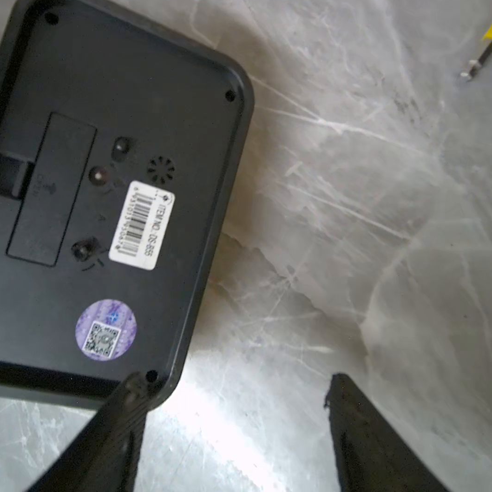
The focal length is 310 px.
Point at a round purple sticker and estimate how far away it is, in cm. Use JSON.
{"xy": [105, 326], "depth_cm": 13.0}
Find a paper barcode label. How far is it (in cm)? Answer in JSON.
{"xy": [145, 214], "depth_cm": 13.6}
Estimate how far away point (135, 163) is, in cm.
13.6
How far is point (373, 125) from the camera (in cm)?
16.0
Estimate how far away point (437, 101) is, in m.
0.154
